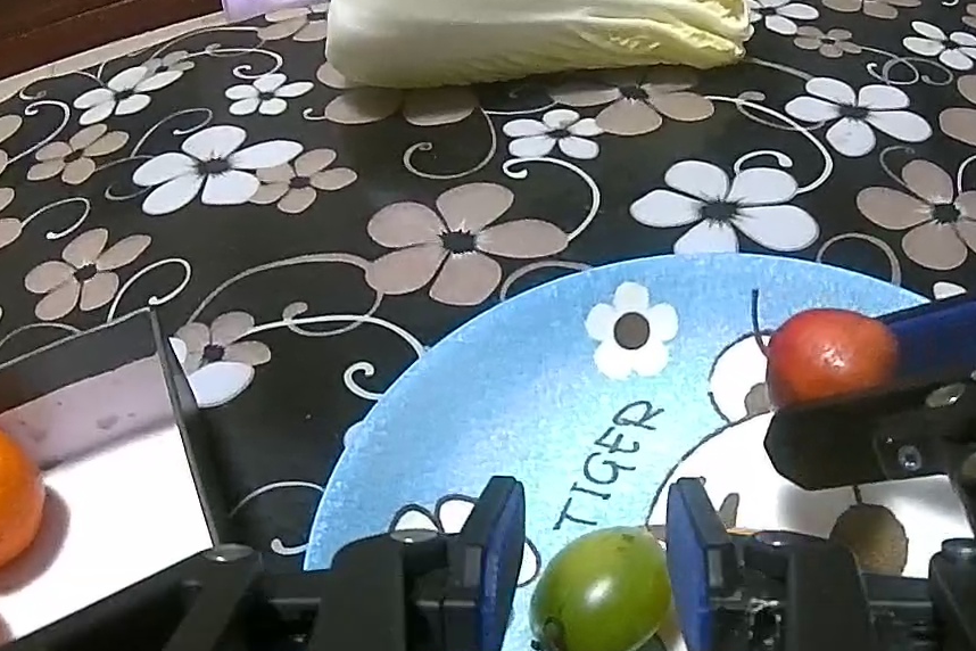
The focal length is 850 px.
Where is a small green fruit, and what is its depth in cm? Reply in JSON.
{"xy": [605, 600], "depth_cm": 17.3}
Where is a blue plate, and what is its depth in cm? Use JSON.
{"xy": [486, 406], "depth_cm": 22.4}
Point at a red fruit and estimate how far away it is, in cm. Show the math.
Location: (827, 355)
Endpoints: (766, 363), (897, 343)
Apparent size = sqrt((897 - 766)**2 + (363 - 343)**2) = 133 px
Physical size ~ 2.9 cm
Distance = focal length * physical size / apparent size = 850 * 2.9 / 133 = 18.5 cm
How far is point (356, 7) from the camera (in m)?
0.337
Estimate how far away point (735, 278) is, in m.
0.249
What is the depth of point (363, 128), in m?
0.367
